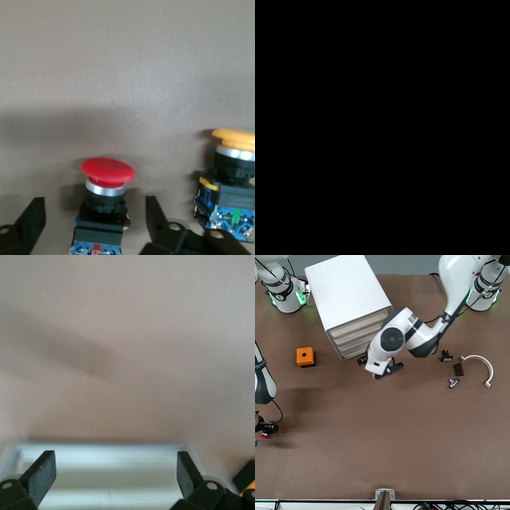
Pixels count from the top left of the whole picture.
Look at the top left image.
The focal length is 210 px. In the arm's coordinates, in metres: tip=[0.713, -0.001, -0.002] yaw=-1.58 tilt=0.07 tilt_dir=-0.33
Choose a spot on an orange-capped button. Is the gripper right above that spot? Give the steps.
Orange-capped button: pixel (238, 178)
Spot straight below the gripper: (94, 203)
Offset right in the picture ≈ 0.099 m
Offset up in the picture ≈ 0.026 m
Picture right, in the arm's axes = (cos(yaw), sin(yaw)) = (cos(-1.58), sin(-1.58)) = (-0.009, -1.000)
Picture up, in the arm's axes = (-sin(yaw), cos(yaw)) = (1.000, -0.009)
Move = offset right * picture right + offset up * picture up = 0.099 * (-0.009, -1.000) + 0.026 * (1.000, -0.009) = (0.025, -0.099) m
New position = tip + move = (0.713, -0.001) + (0.025, -0.099) = (0.738, -0.100) m
Distance to move = sqrt(0.025^2 + (-0.099)^2) = 0.102 m
Lined up (within 0.02 m)? 0.102 >= 0.02, so no
